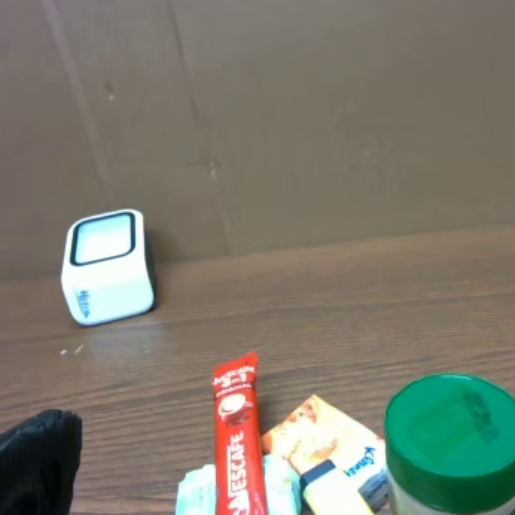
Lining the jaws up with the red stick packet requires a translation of 4.2 cm left and 14.4 cm down.
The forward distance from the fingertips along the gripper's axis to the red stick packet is 12.5 cm.
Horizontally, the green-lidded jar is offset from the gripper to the right.
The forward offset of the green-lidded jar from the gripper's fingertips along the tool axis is 9.8 cm.
